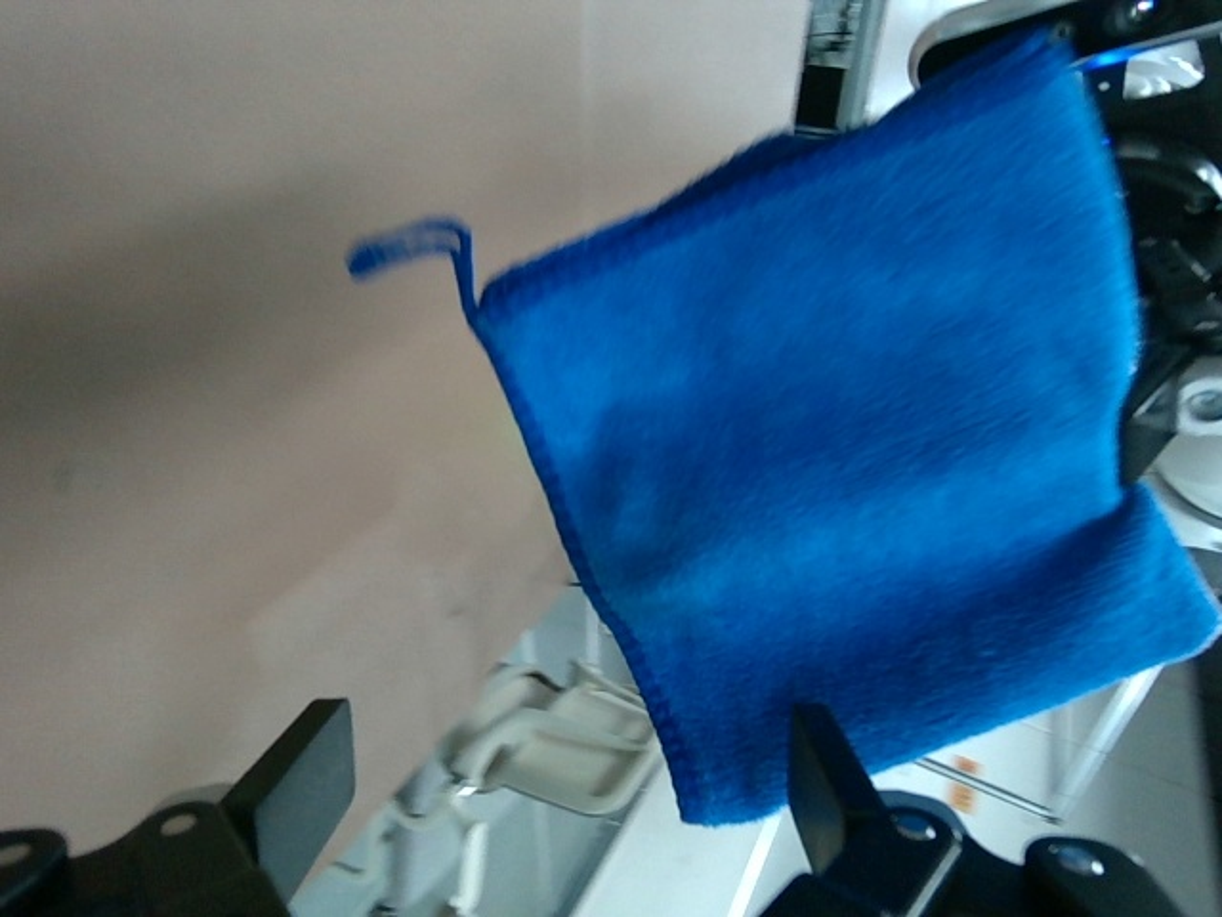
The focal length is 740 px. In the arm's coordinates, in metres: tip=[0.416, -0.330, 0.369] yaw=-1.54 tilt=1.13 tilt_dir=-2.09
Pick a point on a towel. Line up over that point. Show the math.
Towel: at (816, 392)
Spot straight below the gripper: left of the image
Error right in the image ≈ 0.071 m
Error up in the image ≈ 0.061 m
Image right, in the arm's axes = (cos(yaw), sin(yaw)) = (cos(-1.54), sin(-1.54)) = (0.031, -1.000)
Image up, in the arm's axes = (-sin(yaw), cos(yaw)) = (1.000, 0.031)
Move = error right · image right + error up · image up = 0.071 · (0.031, -1.000) + 0.061 · (1.000, 0.031) = (0.063, -0.069) m
Goal = tip + move = (0.416, -0.330) + (0.063, -0.069) = (0.479, -0.399) m
Length of the move = √(0.063² + (-0.069)²) = 0.093 m
Already lined up (within 0.02 m)? 0.093 ≥ 0.02, so no
